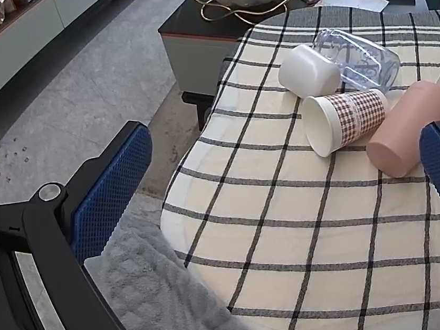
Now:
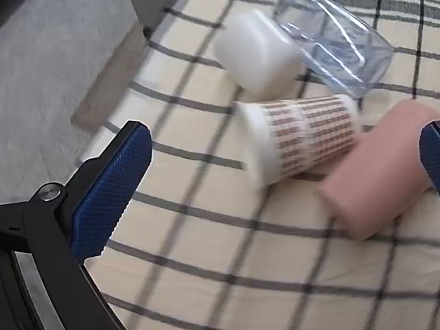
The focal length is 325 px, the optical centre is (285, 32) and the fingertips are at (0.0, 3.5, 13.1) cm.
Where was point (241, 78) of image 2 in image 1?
[301, 91]
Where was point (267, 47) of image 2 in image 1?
[317, 66]
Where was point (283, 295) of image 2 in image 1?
[359, 228]
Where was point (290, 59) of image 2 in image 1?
[332, 74]
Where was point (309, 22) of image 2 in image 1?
[337, 55]
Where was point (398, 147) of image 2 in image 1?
[414, 108]
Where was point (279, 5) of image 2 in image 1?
[314, 46]
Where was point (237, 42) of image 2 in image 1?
[294, 67]
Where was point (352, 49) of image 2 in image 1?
[370, 68]
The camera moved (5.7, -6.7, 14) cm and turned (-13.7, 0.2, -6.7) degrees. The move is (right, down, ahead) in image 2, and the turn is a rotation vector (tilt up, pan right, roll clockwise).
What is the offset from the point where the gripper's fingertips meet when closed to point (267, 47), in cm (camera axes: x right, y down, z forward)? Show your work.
In image 1: (317, 66)
Lens distortion: small
Without the rotation = (317, 66) rotated by (13.7, -0.2, 6.7) degrees = (316, -8)
Shift in y = -8 − 47 = -55 px
Pixels from centre = -8 − 32 = -40 px
Depth = (focal length × move down − pixels from centre × move ahead) / shift = (325 × (-6.7) − (-40) × 14) / (-55) = (-2177.5 − (-560)) / (-55) = -1617.5 / (-55) = 29.4 cm
Right of the camera = (x − centre x) × depth / focal length = (267 − 285) × 29.4 / 325 = -1.6 cm
Down from the camera = (y − centre y) × depth / focal length = (47 − 32) × 29.4 / 325 = 1.4 cm
Offset = (right, down, depth) − fingertips = (-1.6, 1.4, 29.4) − (0.0, 3.5, 13.1) = (-1.6, -2.1, 16.3) cm
Between the fingers? no
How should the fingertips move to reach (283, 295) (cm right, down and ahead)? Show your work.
In image 1: (359, 228)
Lens distortion: too large to triangulate
Estimated depth ≈ 19.2 cm
Right of the camera ≈ -0.2 cm
Down from the camera ≈ 20.6 cm
Offset = (right, down, depth) − fingertips = (-0.2, 20.6, 19.2) − (0.0, 3.5, 13.1) = (-0.2, 17.1, 6.1) cm
Between the fingers? no
